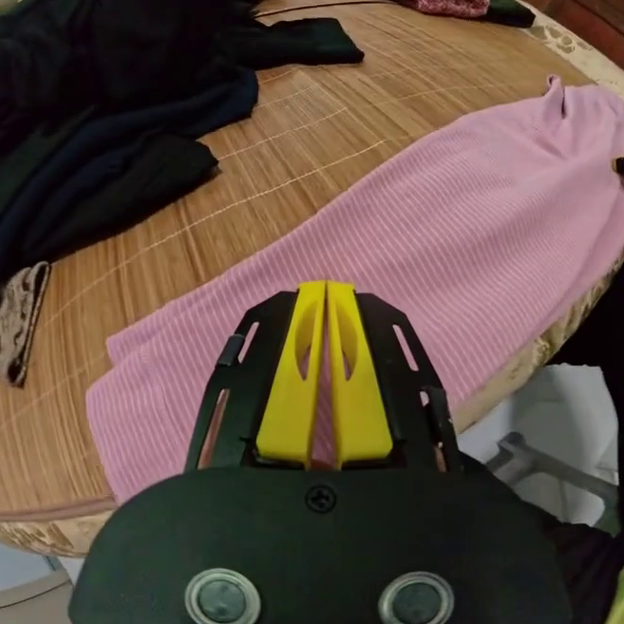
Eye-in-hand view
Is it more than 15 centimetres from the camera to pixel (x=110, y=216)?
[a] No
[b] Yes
b

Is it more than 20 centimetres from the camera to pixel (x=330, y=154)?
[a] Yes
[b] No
a

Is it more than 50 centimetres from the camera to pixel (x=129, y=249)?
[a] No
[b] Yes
a

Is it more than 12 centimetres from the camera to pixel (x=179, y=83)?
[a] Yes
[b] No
a

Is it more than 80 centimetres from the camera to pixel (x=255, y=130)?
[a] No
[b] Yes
a

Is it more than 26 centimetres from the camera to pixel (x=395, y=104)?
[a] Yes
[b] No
a

